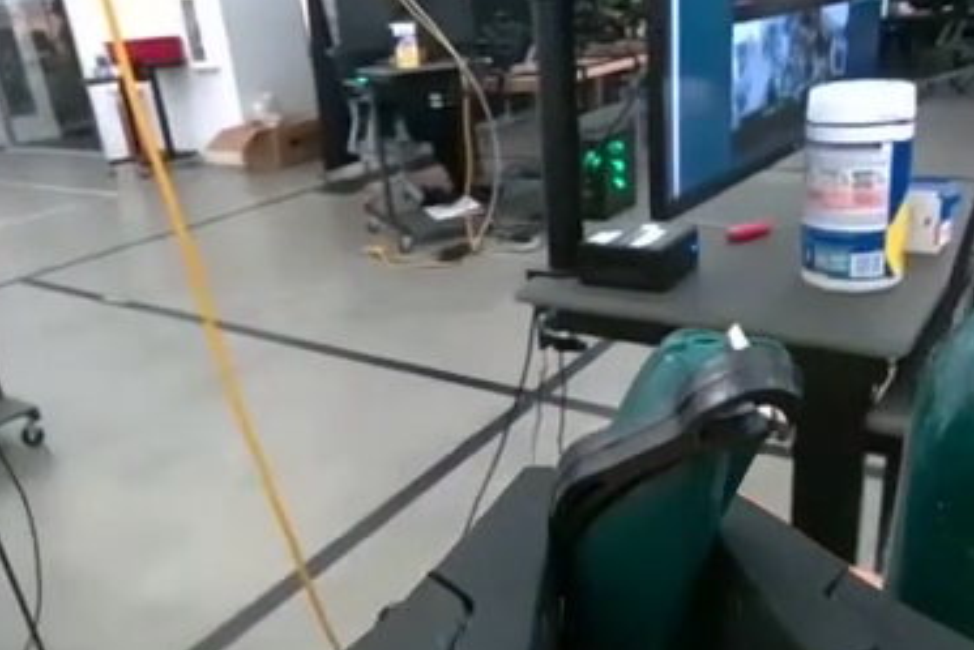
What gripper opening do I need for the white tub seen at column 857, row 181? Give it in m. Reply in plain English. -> The white tub seen at column 857, row 181 is roughly 0.111 metres across.
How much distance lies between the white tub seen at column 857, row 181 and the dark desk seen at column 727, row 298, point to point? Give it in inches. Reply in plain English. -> The white tub seen at column 857, row 181 and the dark desk seen at column 727, row 298 are 7.4 inches apart.
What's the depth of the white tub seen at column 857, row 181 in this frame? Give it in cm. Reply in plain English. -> The distance between the lens and the white tub seen at column 857, row 181 is 90.3 centimetres.
